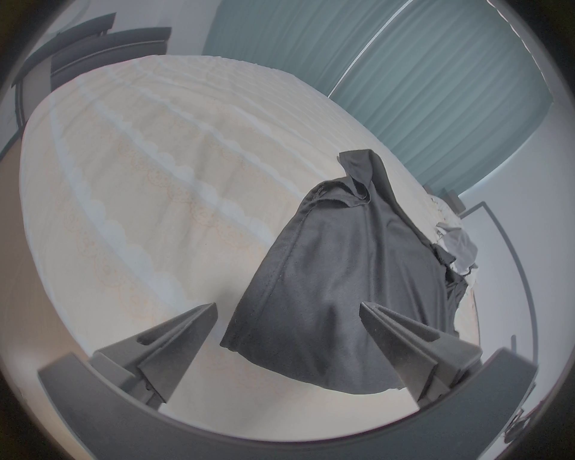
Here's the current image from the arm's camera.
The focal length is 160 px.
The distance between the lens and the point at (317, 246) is 0.15 m.
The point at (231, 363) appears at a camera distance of 0.07 m.
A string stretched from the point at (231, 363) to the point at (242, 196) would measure 0.13 m.
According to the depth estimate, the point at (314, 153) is 0.24 m from the camera.
